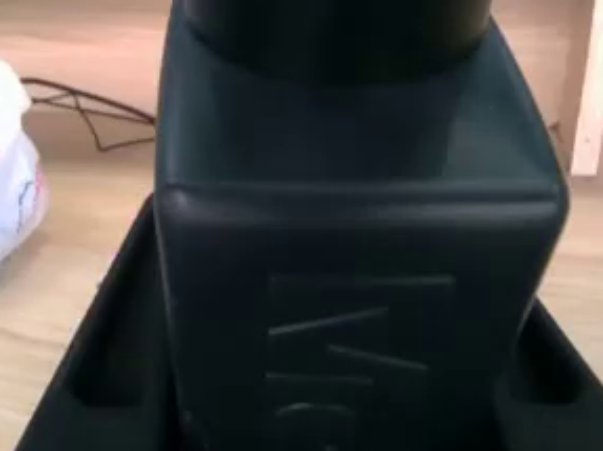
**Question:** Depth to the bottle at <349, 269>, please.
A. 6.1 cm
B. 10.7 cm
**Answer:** A.

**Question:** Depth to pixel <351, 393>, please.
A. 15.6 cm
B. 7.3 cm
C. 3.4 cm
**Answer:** B.

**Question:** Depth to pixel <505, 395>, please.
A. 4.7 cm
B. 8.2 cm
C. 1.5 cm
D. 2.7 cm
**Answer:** B.

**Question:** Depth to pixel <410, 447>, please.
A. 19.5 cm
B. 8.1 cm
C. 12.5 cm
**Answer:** B.

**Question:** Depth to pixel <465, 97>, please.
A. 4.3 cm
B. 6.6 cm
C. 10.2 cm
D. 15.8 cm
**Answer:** B.

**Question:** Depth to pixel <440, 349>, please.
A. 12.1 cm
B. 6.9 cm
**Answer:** B.

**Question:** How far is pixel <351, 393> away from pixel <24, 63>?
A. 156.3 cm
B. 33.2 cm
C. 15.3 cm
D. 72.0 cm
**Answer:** D.

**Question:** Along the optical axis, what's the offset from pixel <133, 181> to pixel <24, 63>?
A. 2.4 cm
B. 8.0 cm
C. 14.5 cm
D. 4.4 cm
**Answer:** C.

